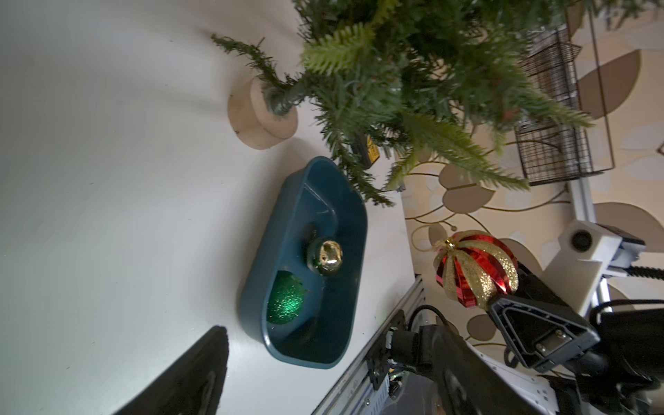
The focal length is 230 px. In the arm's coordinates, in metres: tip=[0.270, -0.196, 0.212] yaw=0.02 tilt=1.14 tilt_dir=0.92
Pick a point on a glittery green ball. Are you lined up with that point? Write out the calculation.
Glittery green ball: pixel (287, 296)
Spot straight below the gripper: (154, 312)
Offset right in the picture ≈ 0.110 m
Offset up in the picture ≈ 0.011 m
Picture right, in the arm's axes = (cos(yaw), sin(yaw)) = (cos(0.02), sin(0.02)) = (1.000, 0.020)
Picture up, in the arm's axes = (-sin(yaw), cos(yaw)) = (-0.020, 1.000)
Move = offset right * picture right + offset up * picture up = 0.110 * (1.000, 0.020) + 0.011 * (-0.020, 1.000) = (0.110, 0.013) m
Goal = tip + move = (0.270, -0.196) + (0.110, 0.013) = (0.380, -0.183) m
Length of the move = sqrt(0.110^2 + 0.013^2) = 0.111 m
Lined up (within 0.02 m)? 0.111 >= 0.02, so no
